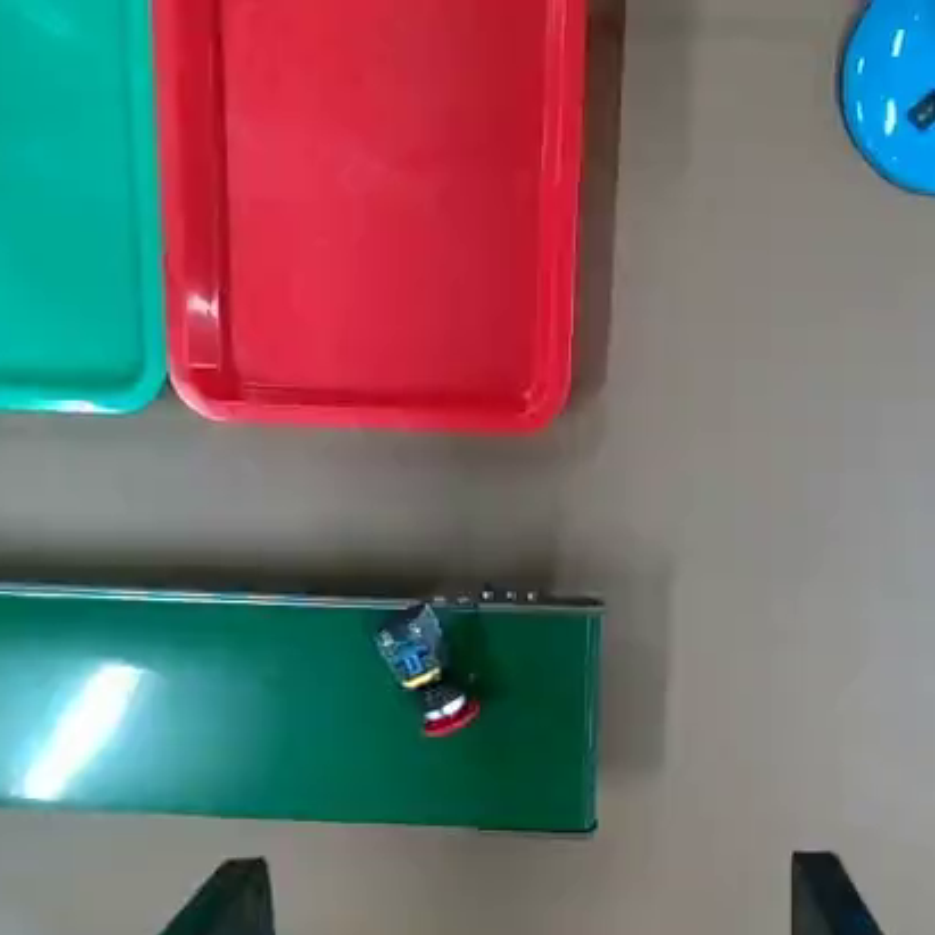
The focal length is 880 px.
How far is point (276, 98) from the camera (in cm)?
56.3
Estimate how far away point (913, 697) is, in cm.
63.7
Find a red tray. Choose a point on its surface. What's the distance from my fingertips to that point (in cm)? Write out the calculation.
Where the fingertips would meet: pixel (539, 858), depth ≈ 15.6 cm
Red tray: pixel (369, 158), depth ≈ 56.9 cm
Ahead = object depth - fingertip depth = 56.9 - 15.6 = 41.3 cm
Right of the fingertips ≈ -13.3 cm
Down from the fingertips ≈ -30.9 cm
Total distance = sqrt(ahead^2 + right^2 + down^2) = sqrt(41.3^2 + (-13.3)^2 + (-30.9)^2) = 53.3 cm
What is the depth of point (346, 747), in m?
0.579
